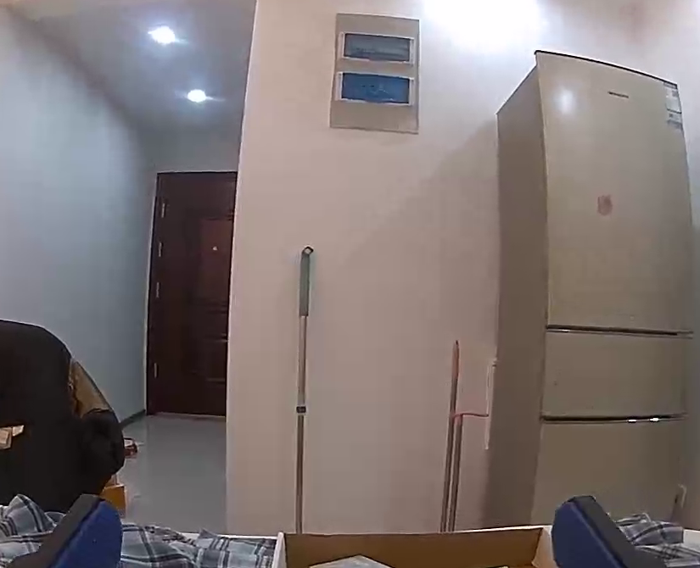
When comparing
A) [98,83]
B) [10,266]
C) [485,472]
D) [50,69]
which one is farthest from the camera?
[98,83]

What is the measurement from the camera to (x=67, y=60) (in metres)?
2.614

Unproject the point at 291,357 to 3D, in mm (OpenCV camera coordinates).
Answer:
(-202, 252, 1779)

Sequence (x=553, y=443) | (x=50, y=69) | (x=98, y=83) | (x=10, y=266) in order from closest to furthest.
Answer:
(x=553, y=443) < (x=10, y=266) < (x=50, y=69) < (x=98, y=83)

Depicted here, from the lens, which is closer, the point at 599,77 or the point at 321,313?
the point at 599,77

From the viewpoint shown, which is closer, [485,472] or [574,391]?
[574,391]

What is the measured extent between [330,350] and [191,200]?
10.305 ft

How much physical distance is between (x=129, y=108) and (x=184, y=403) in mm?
2517

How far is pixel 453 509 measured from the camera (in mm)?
1524

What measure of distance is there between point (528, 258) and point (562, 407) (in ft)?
1.507

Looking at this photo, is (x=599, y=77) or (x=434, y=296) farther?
(x=434, y=296)

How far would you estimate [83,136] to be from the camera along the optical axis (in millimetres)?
3001

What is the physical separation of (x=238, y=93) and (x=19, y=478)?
2929mm

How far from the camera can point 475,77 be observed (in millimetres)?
1890

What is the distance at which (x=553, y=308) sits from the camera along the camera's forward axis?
133.6 cm

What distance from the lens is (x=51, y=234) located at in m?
2.663

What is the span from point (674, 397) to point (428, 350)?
2.789 feet

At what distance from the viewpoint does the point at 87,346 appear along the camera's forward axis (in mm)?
3187

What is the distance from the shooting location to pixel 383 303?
1.806m

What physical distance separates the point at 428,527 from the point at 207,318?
10.141 ft

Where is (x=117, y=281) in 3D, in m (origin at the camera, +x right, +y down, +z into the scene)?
(-1.778, -0.051, 3.730)

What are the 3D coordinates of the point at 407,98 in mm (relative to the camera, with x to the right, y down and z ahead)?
(216, -701, 1871)

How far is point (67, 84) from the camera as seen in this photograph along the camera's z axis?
8.772 feet
